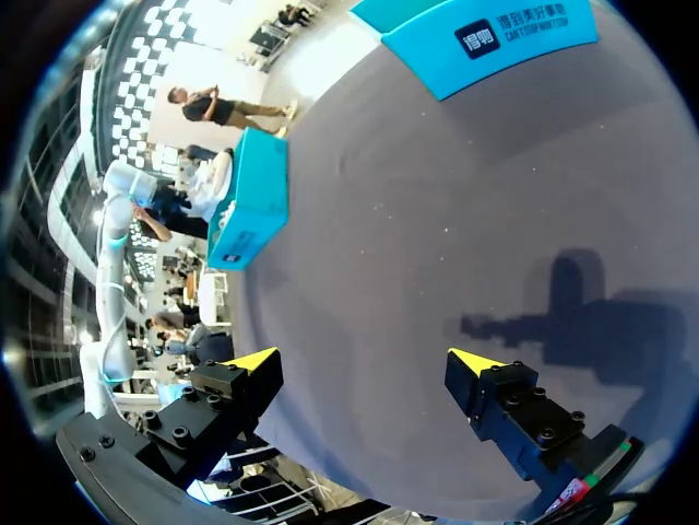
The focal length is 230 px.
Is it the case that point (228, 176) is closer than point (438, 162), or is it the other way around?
point (438, 162)

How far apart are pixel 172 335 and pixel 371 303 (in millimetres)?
4518

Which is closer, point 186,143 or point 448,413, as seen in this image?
point 448,413

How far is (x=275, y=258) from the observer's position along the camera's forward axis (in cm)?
55.5

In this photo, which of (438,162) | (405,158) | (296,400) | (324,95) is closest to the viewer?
(438,162)

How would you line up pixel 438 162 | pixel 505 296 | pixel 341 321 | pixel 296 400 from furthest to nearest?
pixel 296 400
pixel 341 321
pixel 438 162
pixel 505 296

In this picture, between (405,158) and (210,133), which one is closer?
(405,158)

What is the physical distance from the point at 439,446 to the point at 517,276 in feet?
0.788

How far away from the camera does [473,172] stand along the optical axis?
0.238m

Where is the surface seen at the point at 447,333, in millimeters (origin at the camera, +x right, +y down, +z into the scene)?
(96, 75, 250)

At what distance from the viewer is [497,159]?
216mm

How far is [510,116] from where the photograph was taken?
7.80 inches

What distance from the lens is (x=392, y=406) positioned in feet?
0.946

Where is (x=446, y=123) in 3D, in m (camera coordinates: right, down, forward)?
(0.114, -0.205, 0.262)

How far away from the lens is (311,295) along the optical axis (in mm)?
432

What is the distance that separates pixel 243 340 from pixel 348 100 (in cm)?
82.1

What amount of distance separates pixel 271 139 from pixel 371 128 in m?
0.377

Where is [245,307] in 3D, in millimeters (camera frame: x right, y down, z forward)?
(-410, 134, 704)

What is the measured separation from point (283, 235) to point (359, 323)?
12.44 inches

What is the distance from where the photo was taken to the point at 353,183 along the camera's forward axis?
14.90 inches

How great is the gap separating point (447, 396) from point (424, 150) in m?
0.327

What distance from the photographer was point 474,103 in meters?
0.231

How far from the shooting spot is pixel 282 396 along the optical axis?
508 millimetres
